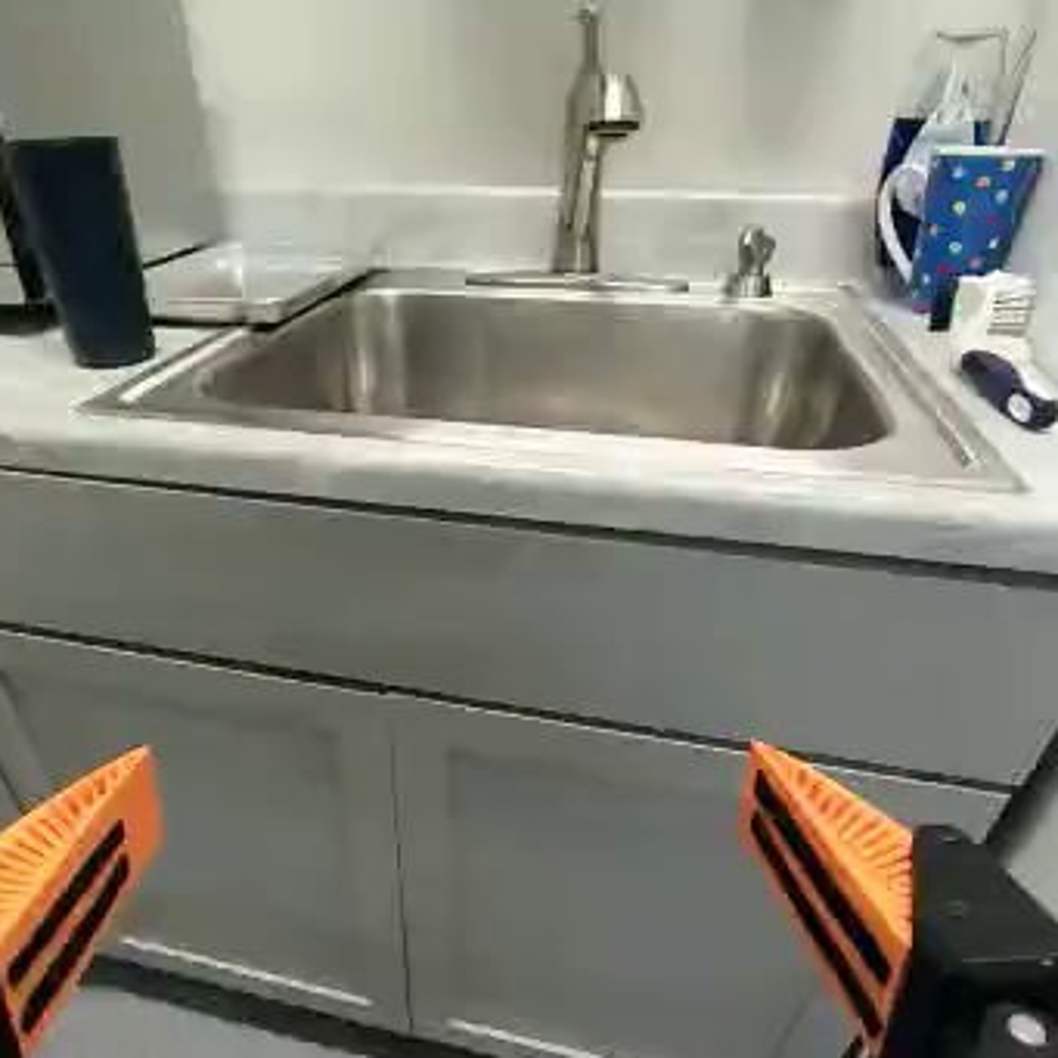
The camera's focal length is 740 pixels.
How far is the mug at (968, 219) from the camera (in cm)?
69.7
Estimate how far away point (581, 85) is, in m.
0.754
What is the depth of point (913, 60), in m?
0.764
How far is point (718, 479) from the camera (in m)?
0.438
